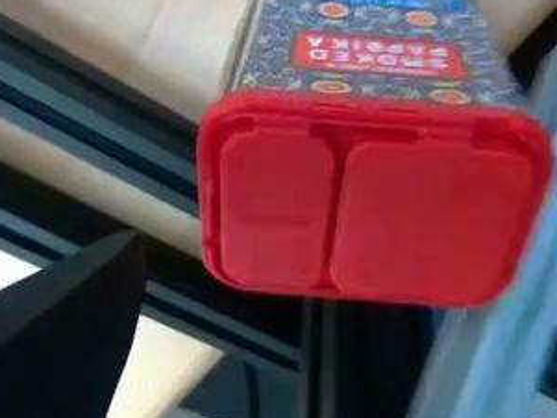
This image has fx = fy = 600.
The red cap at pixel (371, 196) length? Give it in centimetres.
That's around 6.5 centimetres.
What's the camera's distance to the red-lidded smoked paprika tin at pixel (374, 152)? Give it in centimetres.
Around 11.0 centimetres.
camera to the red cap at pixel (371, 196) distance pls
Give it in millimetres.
Estimated at 116 millimetres.
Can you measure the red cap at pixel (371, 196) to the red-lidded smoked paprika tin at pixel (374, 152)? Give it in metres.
approx 0.010 metres
